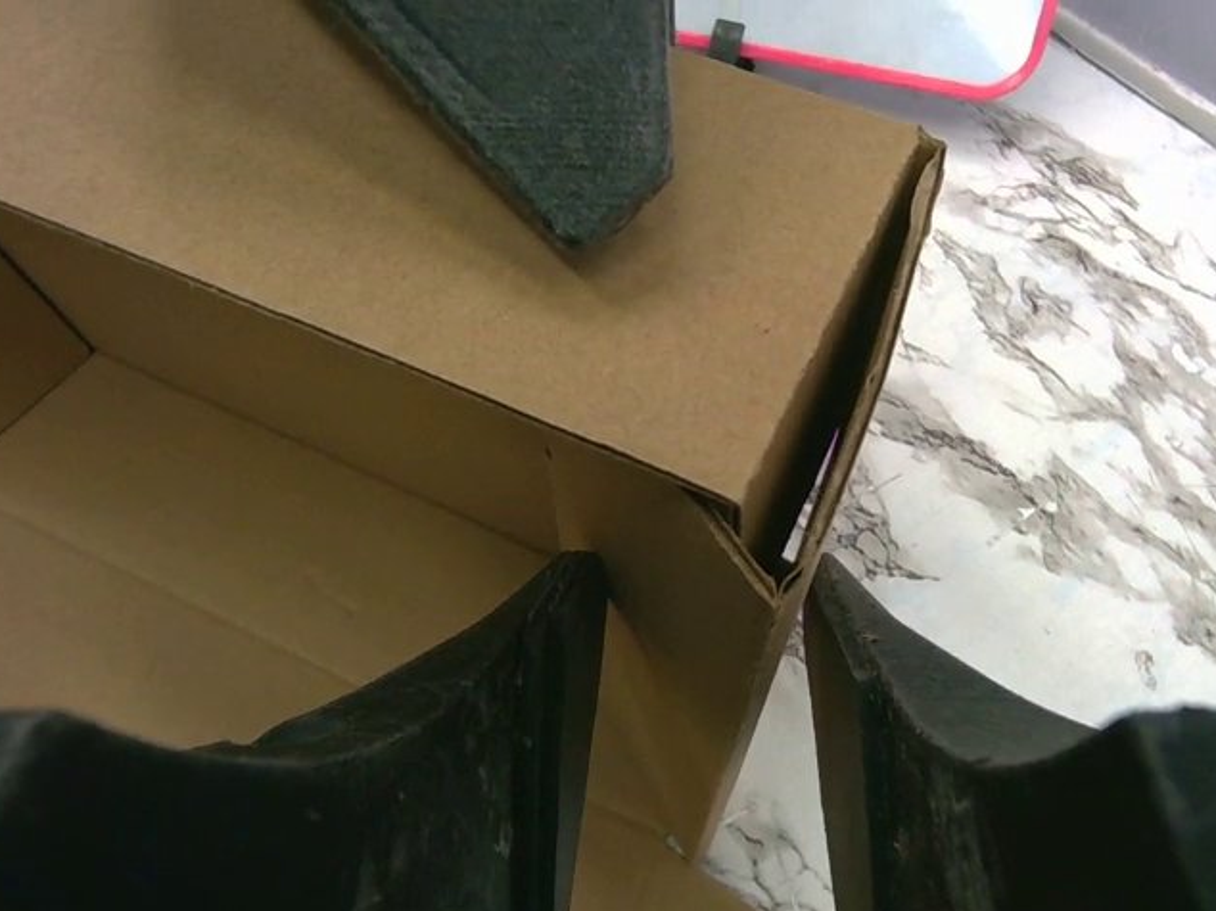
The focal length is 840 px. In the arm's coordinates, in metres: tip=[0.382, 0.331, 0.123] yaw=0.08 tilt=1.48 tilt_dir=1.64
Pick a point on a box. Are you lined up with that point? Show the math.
Box: pixel (286, 397)
Where the gripper would land if lowered straight down: (701, 571)
Gap right in the image ~ -0.111 m
Gap up in the image ~ 0.072 m
Image right, in the arm's axes = (cos(yaw), sin(yaw)) = (cos(0.08), sin(0.08)) = (0.997, 0.080)
Image up, in the arm's axes = (-sin(yaw), cos(yaw)) = (-0.080, 0.997)
Move = gap right * image right + gap up * image up = -0.111 * (0.997, 0.080) + 0.072 * (-0.080, 0.997) = (-0.116, 0.063) m
New position = tip + move = (0.382, 0.331) + (-0.116, 0.063) = (0.266, 0.394) m
Length of the move = sqrt((-0.116)**2 + 0.063**2) = 0.132 m
Lined up (within 0.02 m)? 0.132 >= 0.02, so no
